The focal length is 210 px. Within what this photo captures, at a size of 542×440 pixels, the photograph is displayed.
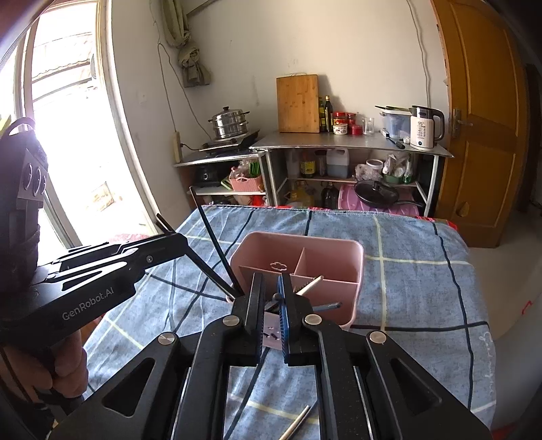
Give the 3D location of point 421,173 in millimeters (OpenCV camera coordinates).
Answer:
(1055, -375, 1130)

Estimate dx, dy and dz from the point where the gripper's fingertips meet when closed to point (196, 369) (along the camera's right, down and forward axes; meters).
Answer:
(-0.024, 0.008, -0.078)

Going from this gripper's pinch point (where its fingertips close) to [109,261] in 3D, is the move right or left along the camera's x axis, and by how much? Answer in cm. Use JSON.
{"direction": "left", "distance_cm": 9.7}

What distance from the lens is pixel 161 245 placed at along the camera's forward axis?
0.14 metres

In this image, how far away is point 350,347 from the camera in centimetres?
6.6

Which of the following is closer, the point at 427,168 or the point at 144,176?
the point at 427,168

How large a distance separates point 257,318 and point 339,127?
4.577 ft

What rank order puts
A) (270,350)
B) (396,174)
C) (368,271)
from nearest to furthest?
(270,350) → (368,271) → (396,174)

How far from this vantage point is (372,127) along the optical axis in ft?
3.79

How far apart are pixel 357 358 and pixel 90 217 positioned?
417.0 cm

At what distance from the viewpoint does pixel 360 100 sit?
45.61 inches

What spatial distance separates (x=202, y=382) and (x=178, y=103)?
5.700 ft

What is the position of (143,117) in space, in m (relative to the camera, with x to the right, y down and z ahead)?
(-0.851, -0.745, 1.075)

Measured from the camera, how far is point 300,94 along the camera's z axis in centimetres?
124.2

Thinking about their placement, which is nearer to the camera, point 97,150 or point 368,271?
point 368,271

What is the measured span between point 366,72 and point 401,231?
128.1 centimetres

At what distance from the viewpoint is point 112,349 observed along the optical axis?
0.887 ft

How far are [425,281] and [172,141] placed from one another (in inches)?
64.26

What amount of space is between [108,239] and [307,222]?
268.1 cm

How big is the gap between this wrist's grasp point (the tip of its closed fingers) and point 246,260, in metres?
0.14

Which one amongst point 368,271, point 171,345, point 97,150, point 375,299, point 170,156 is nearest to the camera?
point 171,345

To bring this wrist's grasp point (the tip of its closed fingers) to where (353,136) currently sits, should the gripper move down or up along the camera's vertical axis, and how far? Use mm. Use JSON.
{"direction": "up", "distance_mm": 625}

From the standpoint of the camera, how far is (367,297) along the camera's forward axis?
307 mm

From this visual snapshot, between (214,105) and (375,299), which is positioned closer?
(375,299)

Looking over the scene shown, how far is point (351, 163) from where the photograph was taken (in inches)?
55.42

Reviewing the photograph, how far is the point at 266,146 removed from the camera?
3.794ft

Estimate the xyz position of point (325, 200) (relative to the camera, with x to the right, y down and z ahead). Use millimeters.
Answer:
(439, -213, 1602)
